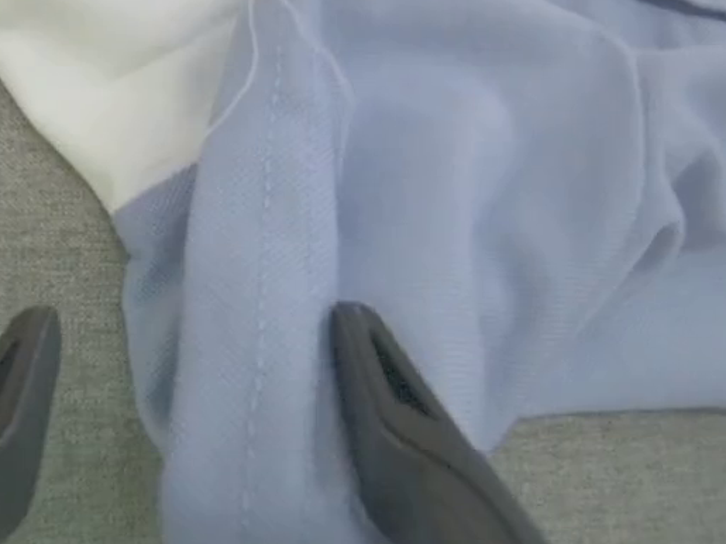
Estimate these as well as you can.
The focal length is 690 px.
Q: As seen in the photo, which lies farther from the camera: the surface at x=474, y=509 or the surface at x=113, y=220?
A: The surface at x=113, y=220 is further away.
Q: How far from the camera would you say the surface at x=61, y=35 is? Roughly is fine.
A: Looks like 13 centimeters.
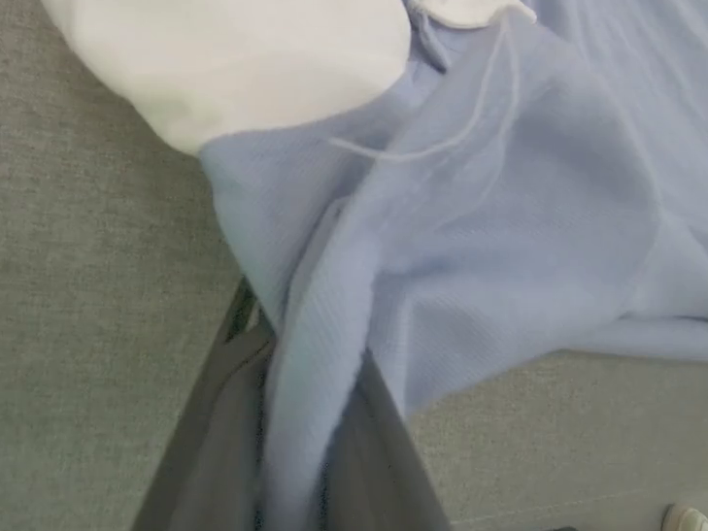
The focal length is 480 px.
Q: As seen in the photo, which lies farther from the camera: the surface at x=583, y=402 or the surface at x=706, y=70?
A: The surface at x=706, y=70 is further away.
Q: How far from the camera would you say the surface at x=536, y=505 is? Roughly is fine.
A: Looks like 24 centimeters.
